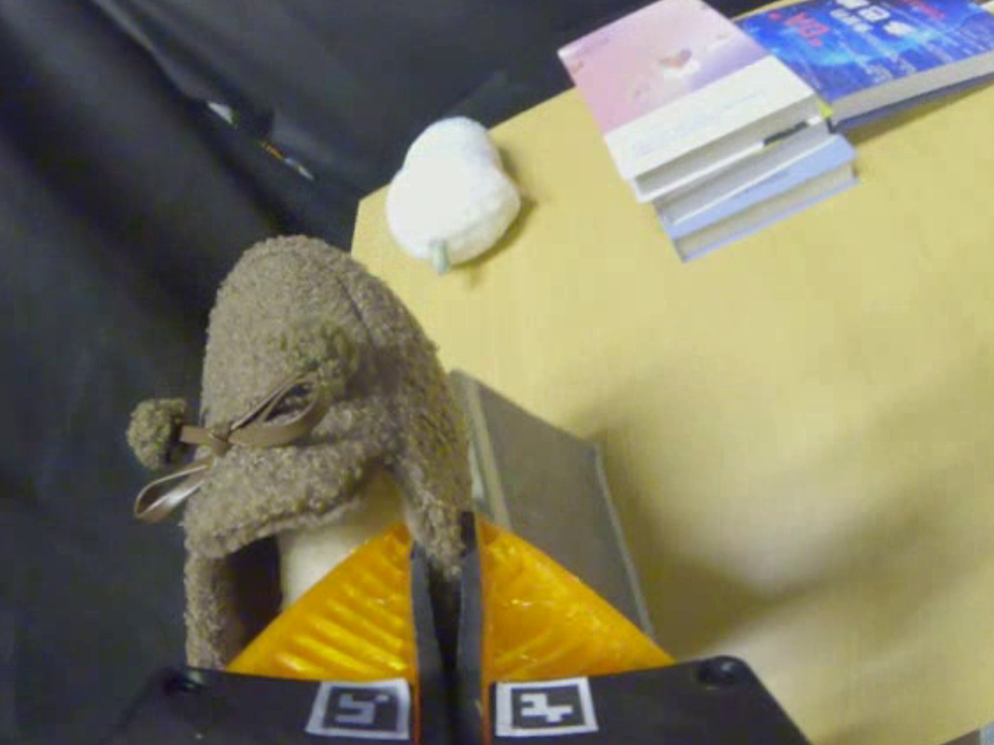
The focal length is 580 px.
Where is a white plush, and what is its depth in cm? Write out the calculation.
Pixel: (458, 200)
Endpoints: (388, 223), (502, 167)
Size in the image = √((502 − 388)² + (223 − 167)²) = 127 px
True size ≈ 12.0 cm
Depth = focal length × true size ÷ size in the image = 580 × 12.0 ÷ 127 = 54.8 cm
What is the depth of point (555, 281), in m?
0.484
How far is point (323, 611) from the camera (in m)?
0.096
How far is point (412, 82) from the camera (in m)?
0.767
